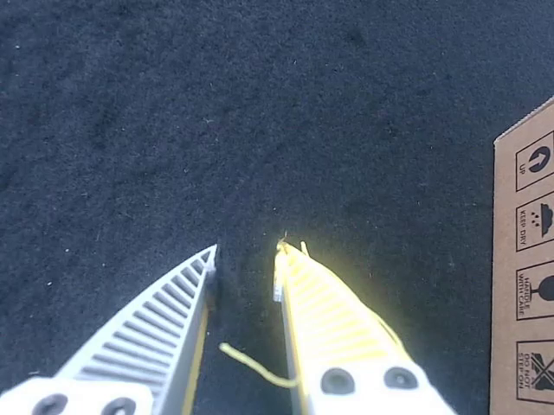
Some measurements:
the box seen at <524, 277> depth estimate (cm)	17.7
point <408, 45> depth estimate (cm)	24.2
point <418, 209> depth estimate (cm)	20.2
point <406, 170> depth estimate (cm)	20.9
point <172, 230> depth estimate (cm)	17.6
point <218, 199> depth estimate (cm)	18.5
